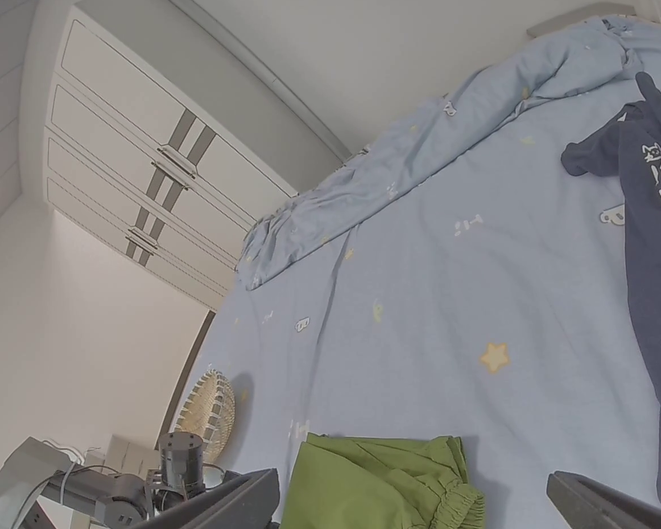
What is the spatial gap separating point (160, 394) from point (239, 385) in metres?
3.31

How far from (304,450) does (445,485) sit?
0.20m

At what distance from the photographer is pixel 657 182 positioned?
19.7cm

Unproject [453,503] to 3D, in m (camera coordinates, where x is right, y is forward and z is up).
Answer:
(0.092, 0.173, -0.192)

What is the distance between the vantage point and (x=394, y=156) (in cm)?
73.4

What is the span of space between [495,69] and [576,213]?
0.53 meters

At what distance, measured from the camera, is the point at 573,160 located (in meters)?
0.33

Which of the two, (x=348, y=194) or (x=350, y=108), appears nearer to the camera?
(x=348, y=194)

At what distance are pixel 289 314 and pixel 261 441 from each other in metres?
0.32

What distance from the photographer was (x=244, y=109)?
1.44 meters

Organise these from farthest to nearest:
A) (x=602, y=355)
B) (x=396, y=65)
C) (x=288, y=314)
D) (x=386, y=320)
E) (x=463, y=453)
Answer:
(x=396, y=65)
(x=288, y=314)
(x=386, y=320)
(x=463, y=453)
(x=602, y=355)

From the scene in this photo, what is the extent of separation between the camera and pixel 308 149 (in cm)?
165.0

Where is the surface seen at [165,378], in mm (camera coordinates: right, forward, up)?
(-2067, 3317, -1257)

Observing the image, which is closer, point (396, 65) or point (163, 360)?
point (396, 65)

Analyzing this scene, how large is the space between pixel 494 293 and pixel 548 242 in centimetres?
9.6

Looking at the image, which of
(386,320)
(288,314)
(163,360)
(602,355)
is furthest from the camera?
(163,360)

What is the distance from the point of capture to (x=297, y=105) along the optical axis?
1.67m

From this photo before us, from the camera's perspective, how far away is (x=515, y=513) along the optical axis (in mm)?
150

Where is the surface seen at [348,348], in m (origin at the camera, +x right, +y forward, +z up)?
(0.027, 0.470, -0.136)

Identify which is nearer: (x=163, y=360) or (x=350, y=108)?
(x=350, y=108)

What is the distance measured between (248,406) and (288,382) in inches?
6.35

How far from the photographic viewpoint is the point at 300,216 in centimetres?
102.9

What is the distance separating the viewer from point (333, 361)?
18.96 inches
